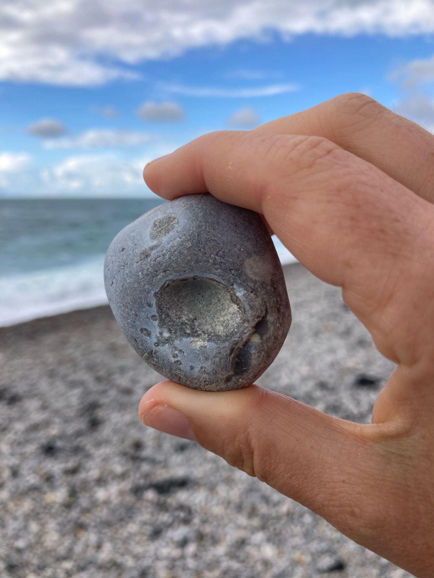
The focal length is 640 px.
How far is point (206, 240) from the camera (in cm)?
16.9
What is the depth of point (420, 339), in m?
0.140
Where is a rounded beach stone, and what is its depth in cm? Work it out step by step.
Position in the image: (199, 292)
Endpoints: (149, 211), (253, 381)
Size in pixels = sqrt((253 - 149)**2 + (381 - 211)**2) = 199 px
Real size ~ 5.5 cm
Depth = focal length * real size / size in pixels = 640 * 5.5 / 199 = 17.7 cm
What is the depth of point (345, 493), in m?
0.159
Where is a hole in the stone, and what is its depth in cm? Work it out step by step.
Position in the image: (199, 309)
Endpoints: (155, 300), (243, 316)
Size in pixels = sqrt((243 - 155)**2 + (316 - 300)**2) = 89 px
Real size ~ 2.5 cm
Depth = focal length * real size / size in pixels = 640 * 2.5 / 89 = 18.0 cm
